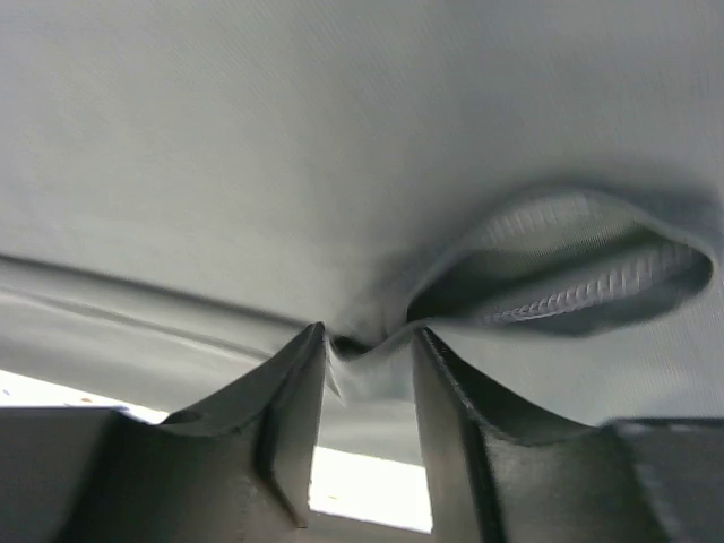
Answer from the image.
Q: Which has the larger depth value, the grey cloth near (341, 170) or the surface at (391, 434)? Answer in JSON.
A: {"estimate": "surface at (391, 434)"}
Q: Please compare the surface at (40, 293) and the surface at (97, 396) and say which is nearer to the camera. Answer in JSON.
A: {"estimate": "surface at (40, 293)"}
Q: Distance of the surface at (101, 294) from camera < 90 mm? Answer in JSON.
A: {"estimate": false}
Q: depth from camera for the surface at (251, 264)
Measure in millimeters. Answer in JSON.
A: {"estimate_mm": 180}
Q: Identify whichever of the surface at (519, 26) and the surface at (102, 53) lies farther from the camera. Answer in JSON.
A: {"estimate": "surface at (102, 53)"}
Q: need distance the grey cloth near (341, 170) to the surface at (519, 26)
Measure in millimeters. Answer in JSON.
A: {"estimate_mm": 63}
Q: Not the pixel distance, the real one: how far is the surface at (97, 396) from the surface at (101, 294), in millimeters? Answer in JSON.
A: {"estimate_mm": 144}
